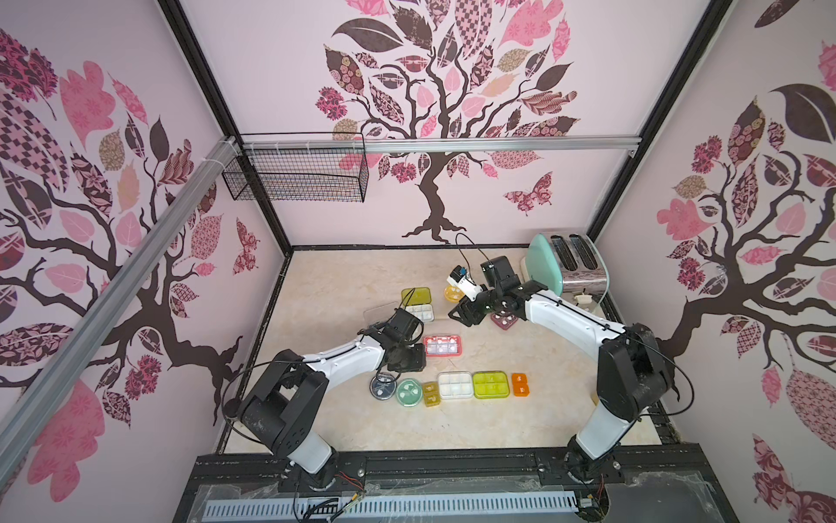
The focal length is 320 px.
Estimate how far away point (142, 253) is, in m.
0.606
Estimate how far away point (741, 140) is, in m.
0.674
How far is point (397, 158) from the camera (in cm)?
100.3
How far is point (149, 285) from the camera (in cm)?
65.0
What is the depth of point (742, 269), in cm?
67.4
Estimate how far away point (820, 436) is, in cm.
54.8
